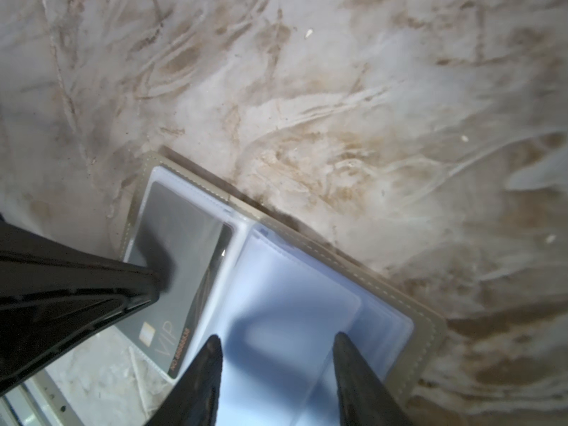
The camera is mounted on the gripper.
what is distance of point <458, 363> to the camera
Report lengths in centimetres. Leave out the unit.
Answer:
9
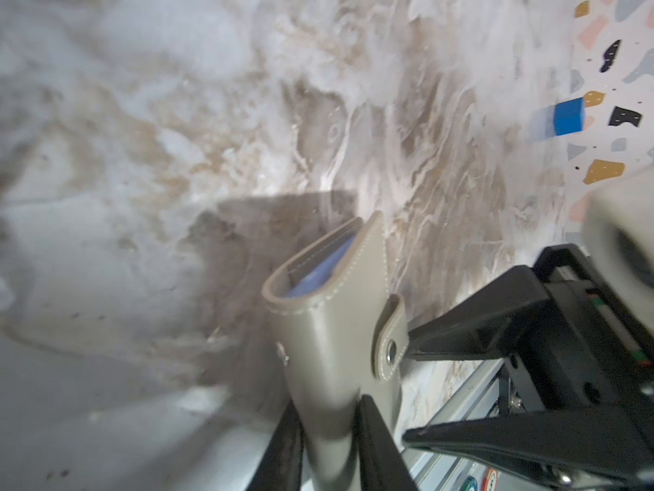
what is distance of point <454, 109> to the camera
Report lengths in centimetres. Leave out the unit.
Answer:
20
